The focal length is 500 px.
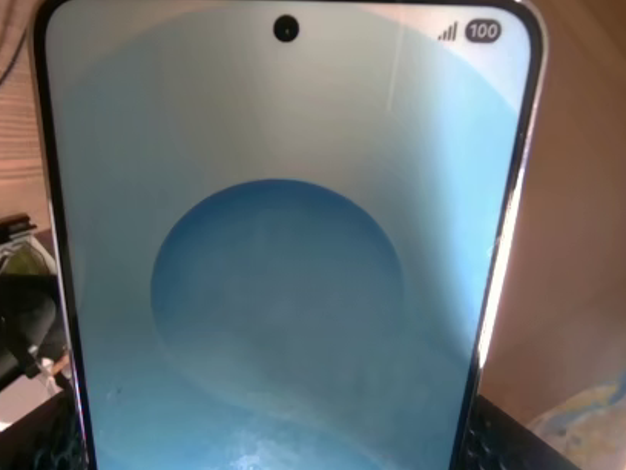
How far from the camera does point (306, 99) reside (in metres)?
0.073

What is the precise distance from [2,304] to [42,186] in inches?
5.66

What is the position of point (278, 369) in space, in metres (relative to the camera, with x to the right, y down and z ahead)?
(-0.006, 0.024, 0.088)

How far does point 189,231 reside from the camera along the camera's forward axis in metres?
0.079

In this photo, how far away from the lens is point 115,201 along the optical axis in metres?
0.077

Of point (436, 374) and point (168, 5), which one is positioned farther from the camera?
point (436, 374)

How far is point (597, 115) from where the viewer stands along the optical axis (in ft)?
2.663

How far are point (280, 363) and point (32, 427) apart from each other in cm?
4.1

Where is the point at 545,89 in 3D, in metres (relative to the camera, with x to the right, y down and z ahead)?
(0.366, -0.230, 0.820)

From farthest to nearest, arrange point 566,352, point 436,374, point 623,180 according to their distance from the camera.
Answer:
1. point 566,352
2. point 623,180
3. point 436,374

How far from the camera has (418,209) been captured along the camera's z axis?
0.258ft

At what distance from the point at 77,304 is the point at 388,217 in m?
0.054

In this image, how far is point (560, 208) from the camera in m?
0.857

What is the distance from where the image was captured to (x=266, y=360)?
8.7 centimetres

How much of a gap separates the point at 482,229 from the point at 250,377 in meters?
0.047

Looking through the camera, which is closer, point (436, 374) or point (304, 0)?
point (304, 0)

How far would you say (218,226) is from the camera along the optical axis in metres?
0.079

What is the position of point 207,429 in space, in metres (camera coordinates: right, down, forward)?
(-0.020, 0.037, 0.092)

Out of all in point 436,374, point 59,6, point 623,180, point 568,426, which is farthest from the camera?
point 568,426

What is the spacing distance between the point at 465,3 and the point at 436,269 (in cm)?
3.9

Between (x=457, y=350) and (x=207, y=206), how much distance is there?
4.9 cm

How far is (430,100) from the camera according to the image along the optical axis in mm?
73
